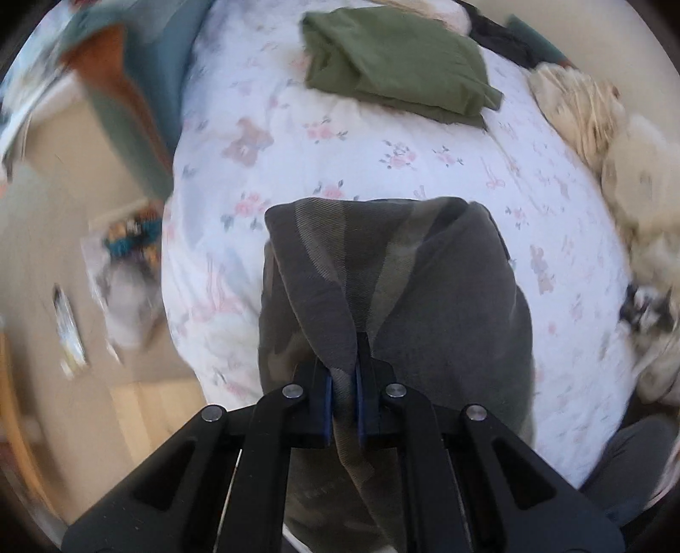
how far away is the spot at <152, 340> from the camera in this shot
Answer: I'd estimate 56.1 centimeters.
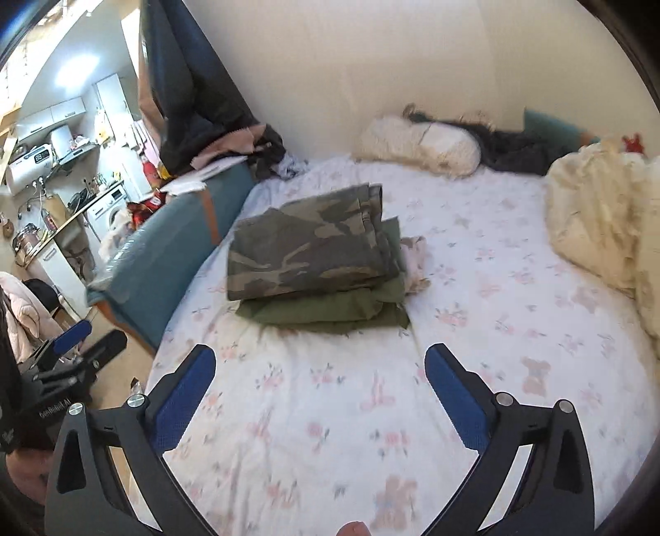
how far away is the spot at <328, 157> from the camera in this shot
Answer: I'd estimate 124.8 centimeters.
